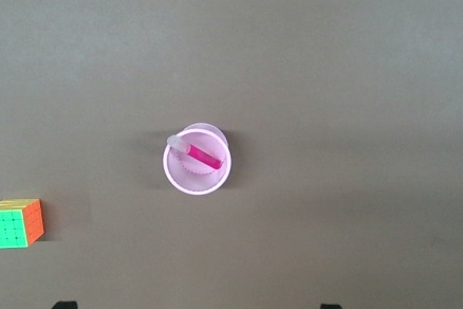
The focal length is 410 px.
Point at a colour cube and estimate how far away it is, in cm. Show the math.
Location: (14, 222)
Edges: (12, 199), (14, 246)
Span in the image = √((14 - 12)² + (246 - 199)²) = 47 px
Actual span ≈ 7.5 cm
Distance = focal length · actual span / span in the image = 410 · 7.5 / 47 = 65.4 cm
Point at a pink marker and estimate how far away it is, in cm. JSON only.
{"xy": [176, 142], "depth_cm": 54.6}
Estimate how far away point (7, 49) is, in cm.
60.5
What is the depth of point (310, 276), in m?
0.689
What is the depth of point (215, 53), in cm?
60.7
